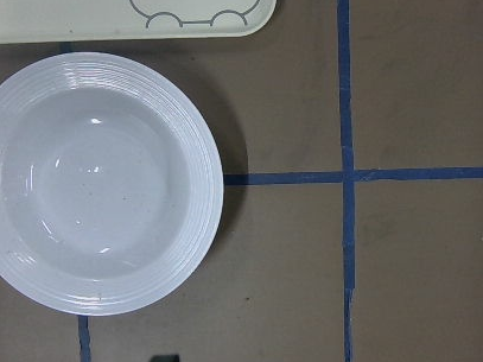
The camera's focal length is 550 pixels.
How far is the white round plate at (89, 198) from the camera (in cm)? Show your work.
Real span ≈ 22.3 cm
Edges: (91, 52), (91, 316)
Span in pixels = 316 - 52 = 264 px
Depth = focal length · real span / span in pixels = 550 · 22.3 / 264 = 46.5 cm
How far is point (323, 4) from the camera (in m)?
0.473
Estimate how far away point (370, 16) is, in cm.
47.3
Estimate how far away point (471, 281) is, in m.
0.495
